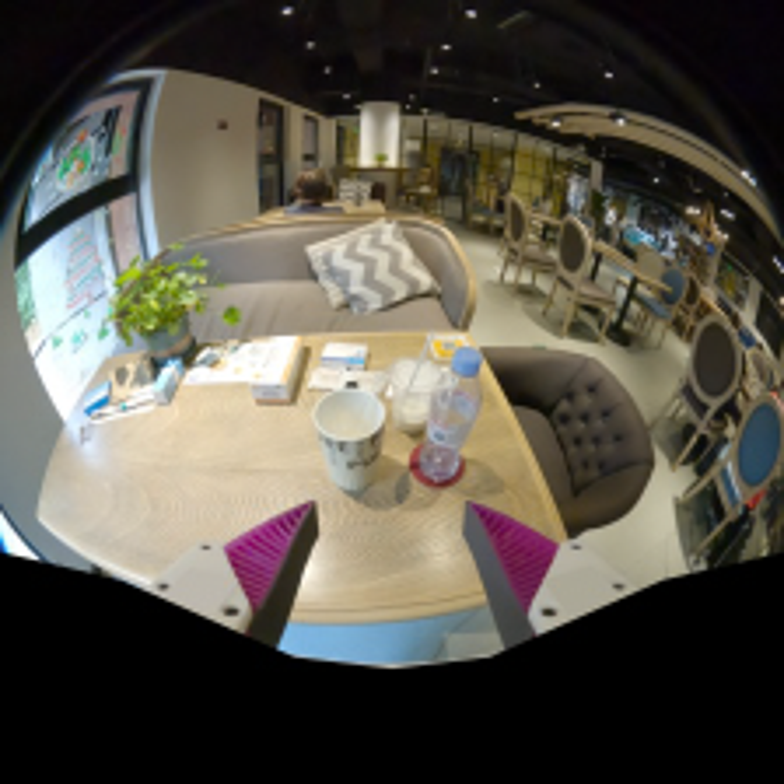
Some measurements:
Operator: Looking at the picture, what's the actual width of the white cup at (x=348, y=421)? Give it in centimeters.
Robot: 7.1
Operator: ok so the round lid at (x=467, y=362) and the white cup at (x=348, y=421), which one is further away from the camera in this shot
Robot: white cup
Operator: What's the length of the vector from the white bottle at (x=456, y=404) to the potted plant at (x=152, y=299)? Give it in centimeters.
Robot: 65.5
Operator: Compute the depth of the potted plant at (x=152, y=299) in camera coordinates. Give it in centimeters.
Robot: 48.6
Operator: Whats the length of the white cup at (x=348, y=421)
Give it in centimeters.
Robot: 13.8
